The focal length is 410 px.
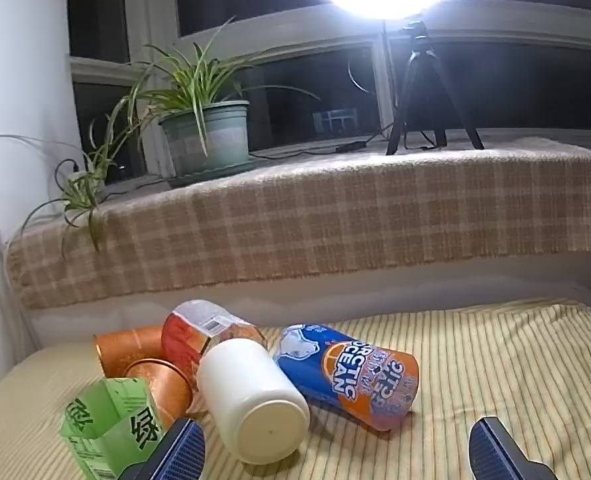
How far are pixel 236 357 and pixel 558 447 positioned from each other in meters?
0.265

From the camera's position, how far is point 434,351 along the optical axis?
0.402 m

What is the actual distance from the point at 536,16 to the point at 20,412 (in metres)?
1.597

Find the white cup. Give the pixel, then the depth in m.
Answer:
[256,407], 0.268 m

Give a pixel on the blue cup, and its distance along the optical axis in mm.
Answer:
[352,377], 299 mm

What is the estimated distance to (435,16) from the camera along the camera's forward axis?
1084 mm

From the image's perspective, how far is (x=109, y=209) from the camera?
0.561 metres

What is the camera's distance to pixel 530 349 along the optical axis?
0.350 meters

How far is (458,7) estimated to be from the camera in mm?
1069

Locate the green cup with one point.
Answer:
[116, 433]

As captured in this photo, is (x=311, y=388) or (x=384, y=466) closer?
(x=384, y=466)

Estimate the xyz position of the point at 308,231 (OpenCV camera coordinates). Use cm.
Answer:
(1.5, -1.1, 50.8)

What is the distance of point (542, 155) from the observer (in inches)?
17.10

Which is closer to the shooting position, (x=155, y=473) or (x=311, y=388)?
(x=155, y=473)

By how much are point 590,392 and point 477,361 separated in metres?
0.119

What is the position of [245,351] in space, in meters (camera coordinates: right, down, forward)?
(-0.043, 0.092, 0.336)

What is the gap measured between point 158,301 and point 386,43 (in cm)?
94.9

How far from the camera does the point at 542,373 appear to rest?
0.315m

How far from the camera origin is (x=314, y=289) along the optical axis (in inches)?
20.82

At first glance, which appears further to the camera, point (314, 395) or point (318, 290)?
point (318, 290)
